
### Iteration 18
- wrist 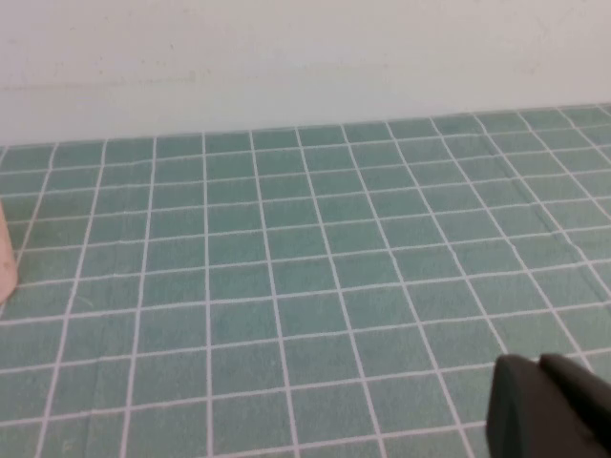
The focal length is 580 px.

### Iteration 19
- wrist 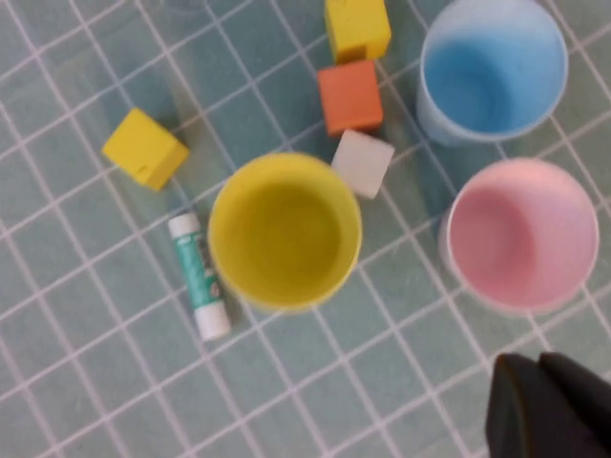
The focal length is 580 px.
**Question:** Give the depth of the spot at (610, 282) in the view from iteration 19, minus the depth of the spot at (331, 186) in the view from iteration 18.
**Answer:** -131 millimeters.

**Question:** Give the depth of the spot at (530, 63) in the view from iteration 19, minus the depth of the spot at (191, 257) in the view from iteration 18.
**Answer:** -88 millimeters.

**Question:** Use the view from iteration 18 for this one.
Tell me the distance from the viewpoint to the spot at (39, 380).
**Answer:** 351 millimeters.

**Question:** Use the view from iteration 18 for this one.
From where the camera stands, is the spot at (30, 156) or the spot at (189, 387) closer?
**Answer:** The spot at (189, 387).

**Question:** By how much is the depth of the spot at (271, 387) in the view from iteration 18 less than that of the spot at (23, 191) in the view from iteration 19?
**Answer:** 52 millimeters.

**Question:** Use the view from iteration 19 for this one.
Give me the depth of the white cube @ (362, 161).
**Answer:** 358 millimeters.

